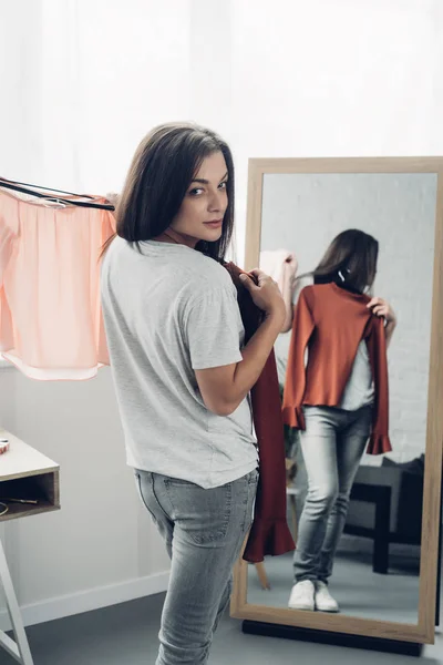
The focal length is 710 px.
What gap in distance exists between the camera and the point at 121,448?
266 centimetres

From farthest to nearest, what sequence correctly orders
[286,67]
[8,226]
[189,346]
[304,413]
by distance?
1. [286,67]
2. [304,413]
3. [8,226]
4. [189,346]

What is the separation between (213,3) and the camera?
273 cm

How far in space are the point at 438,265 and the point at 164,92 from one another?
1.20 meters

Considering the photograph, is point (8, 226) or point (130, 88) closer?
point (8, 226)

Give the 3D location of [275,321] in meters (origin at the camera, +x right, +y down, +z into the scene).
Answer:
(0.10, -0.02, 1.35)

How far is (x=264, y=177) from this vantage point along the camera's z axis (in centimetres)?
238

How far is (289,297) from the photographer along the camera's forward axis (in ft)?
7.76

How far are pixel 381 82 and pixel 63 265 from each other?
5.05 feet

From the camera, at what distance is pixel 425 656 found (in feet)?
7.57

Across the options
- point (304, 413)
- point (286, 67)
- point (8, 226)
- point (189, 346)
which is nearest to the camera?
point (189, 346)

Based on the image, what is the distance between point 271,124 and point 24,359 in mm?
1426

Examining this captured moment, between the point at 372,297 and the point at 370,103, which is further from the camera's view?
the point at 370,103

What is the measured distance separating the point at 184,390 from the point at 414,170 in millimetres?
1362

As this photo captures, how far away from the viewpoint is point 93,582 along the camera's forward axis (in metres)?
2.64

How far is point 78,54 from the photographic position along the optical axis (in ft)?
7.99

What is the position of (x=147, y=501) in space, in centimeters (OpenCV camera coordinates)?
(-14, 32, 135)

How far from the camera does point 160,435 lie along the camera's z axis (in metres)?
1.29

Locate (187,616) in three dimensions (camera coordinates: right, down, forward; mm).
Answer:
(-63, 531, 1329)

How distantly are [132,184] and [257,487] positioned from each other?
69 centimetres

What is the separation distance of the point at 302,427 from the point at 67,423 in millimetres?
831

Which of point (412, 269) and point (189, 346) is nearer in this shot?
point (189, 346)

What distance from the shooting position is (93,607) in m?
2.62
